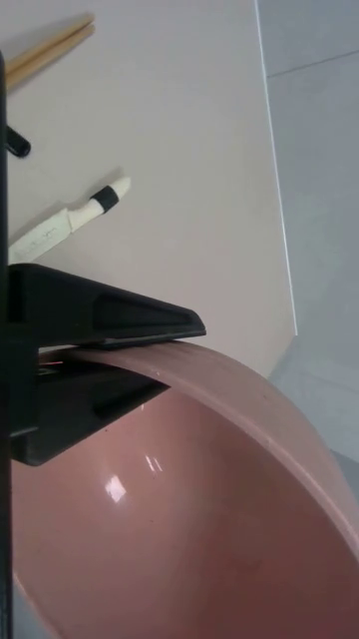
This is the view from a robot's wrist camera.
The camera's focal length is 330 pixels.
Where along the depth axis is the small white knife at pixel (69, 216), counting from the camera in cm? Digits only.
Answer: 35.2
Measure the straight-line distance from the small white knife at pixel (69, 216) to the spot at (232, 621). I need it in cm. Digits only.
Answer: 35.0
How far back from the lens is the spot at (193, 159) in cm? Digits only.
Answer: 45.7
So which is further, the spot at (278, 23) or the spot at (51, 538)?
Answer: spot at (278, 23)
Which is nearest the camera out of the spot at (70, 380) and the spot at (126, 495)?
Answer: spot at (70, 380)
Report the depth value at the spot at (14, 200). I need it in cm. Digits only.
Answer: 32.0
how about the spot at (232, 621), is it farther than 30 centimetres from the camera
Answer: no
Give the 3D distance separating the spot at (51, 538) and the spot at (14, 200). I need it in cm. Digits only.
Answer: 29.7
